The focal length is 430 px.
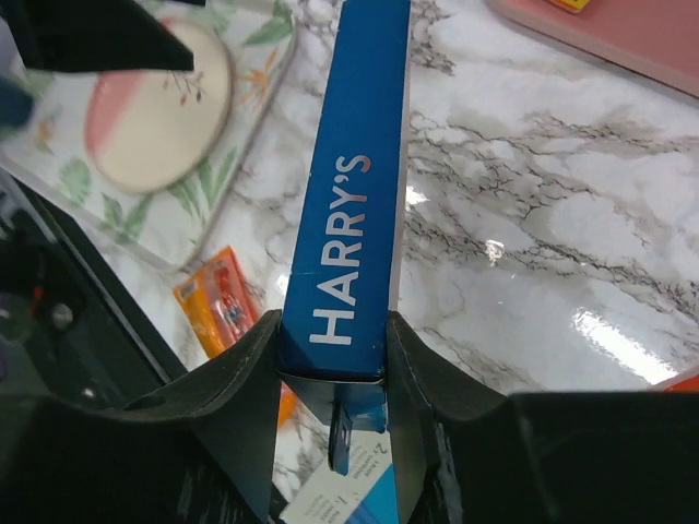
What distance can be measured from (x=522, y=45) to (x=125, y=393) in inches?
20.20

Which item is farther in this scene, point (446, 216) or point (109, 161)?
point (109, 161)

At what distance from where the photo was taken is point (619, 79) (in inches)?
12.44

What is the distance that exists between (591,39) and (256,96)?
304 millimetres

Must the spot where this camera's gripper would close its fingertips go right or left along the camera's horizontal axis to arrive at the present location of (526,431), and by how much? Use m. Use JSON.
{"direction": "right", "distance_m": 0.020}

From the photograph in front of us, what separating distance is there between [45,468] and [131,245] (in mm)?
500

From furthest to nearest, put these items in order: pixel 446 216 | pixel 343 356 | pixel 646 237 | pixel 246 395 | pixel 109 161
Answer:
pixel 109 161, pixel 446 216, pixel 646 237, pixel 343 356, pixel 246 395

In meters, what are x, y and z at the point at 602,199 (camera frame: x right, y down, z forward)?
(0.182, -0.047, 0.309)

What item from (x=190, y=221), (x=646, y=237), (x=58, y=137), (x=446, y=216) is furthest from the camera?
(x=58, y=137)

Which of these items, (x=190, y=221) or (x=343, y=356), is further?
(x=190, y=221)

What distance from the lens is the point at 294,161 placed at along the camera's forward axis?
418 millimetres

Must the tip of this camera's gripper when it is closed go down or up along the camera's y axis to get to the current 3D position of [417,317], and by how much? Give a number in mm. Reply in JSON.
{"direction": "down", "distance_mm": 23}

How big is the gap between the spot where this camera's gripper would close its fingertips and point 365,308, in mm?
23

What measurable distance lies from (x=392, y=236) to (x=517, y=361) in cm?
22.3

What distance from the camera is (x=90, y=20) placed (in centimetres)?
22.7

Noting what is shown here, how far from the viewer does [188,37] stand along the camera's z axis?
47.8cm

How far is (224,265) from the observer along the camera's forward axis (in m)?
0.42

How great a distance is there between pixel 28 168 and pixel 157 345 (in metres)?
0.35

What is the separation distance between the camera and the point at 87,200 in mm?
521

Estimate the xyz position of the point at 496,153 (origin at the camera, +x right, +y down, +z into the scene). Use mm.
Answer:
(116, -89, 343)

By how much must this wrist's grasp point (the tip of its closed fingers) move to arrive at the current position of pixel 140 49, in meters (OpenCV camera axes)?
(-0.117, -0.144, 0.097)

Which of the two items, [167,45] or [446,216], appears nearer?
[167,45]

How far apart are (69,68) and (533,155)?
0.32m

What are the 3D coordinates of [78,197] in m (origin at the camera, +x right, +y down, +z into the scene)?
(-0.343, -0.084, 0.530)

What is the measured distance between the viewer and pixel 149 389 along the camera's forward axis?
17.66 inches

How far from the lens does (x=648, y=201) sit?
0.978 feet

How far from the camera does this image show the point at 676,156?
0.969ft
